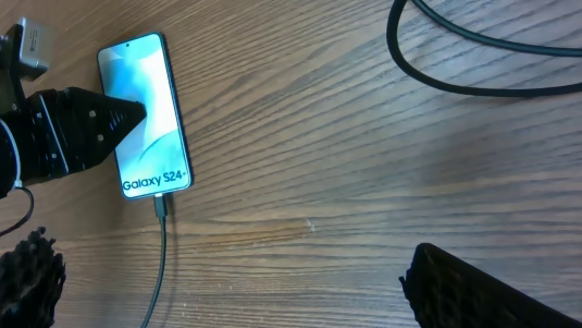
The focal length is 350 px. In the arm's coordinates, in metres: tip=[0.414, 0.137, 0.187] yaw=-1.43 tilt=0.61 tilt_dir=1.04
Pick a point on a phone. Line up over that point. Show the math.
Phone: pixel (152, 160)
Spot straight below the gripper: (367, 163)
Offset right in the picture ≈ -0.210 m
Offset up in the picture ≈ -0.012 m
Picture right, in the arm's axes = (cos(yaw), sin(yaw)) = (cos(-1.43), sin(-1.43)) = (0.140, -0.990)
Picture up, in the arm's axes = (-sin(yaw), cos(yaw)) = (0.990, 0.140)
Move = offset right × picture right + offset up × picture up = -0.210 × (0.140, -0.990) + (-0.012) × (0.990, 0.140) = (-0.041, 0.206) m
New position = tip + move = (0.414, 0.137) + (-0.041, 0.206) = (0.373, 0.343) m
Distance to move = √((-0.041)² + 0.206²) = 0.210 m
Lined up before moving (within 0.02 m)? 0.210 ≥ 0.02, so no
